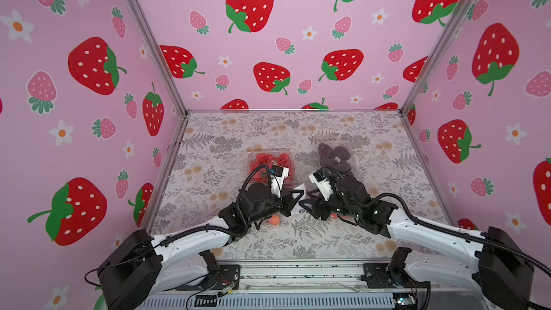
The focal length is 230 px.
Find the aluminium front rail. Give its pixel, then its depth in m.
(266, 284), 0.746 m
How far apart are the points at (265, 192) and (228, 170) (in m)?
0.45
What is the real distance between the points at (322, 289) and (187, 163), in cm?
72.6
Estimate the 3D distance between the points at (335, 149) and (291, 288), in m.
0.55
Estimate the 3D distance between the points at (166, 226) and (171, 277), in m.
0.39
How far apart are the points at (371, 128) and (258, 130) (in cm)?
57.0
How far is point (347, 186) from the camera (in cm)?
58.4
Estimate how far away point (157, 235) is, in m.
0.85
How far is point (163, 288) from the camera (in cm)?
52.3
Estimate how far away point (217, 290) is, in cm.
72.8
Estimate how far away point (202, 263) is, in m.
0.64
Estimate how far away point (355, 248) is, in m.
0.81
